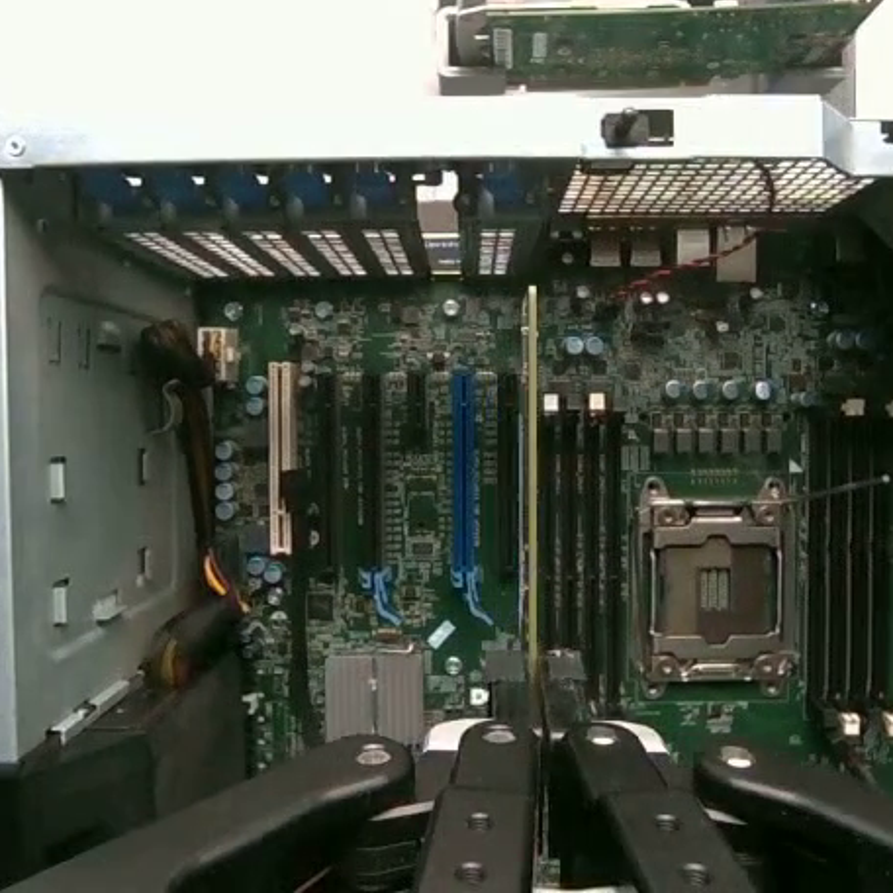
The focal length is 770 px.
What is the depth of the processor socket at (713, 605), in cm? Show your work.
Real size ~ 8.2 cm
Edge pixels: (713, 502), (713, 680)
Size in pixels = 680 - 502 = 178 px
Distance from the camera = focal length * real size / size in pixels = 770 * 8.2 / 178 = 35.5 cm
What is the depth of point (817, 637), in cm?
35.7
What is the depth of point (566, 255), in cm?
34.2
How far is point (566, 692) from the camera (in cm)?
13.3
